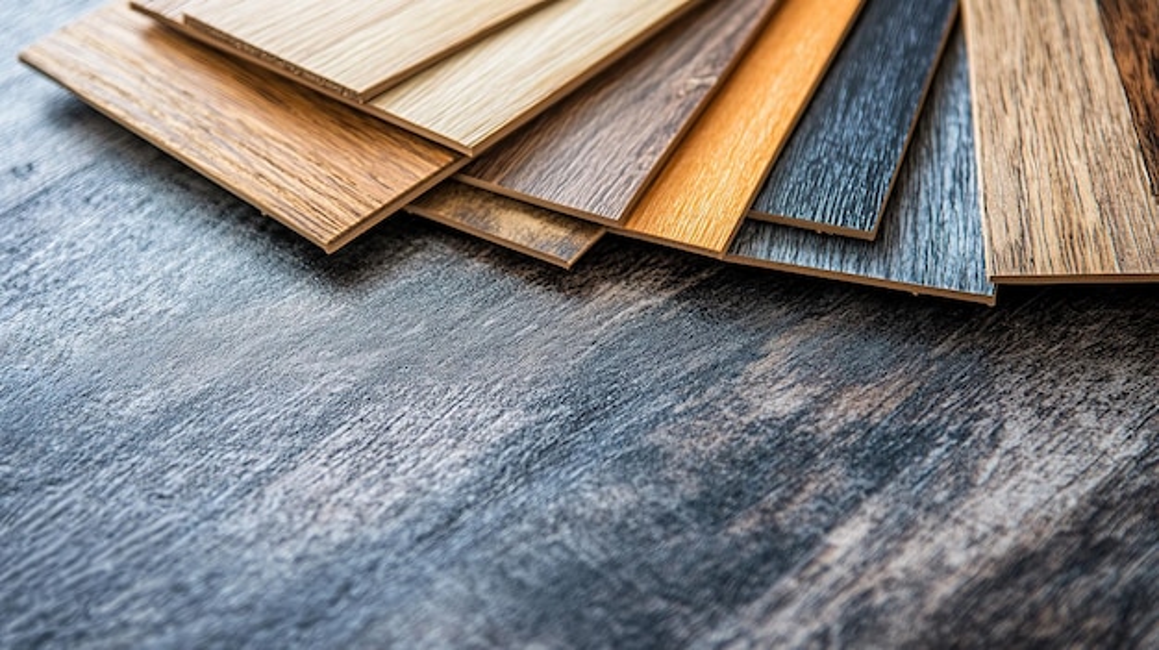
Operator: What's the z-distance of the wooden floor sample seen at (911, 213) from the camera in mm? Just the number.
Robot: 564
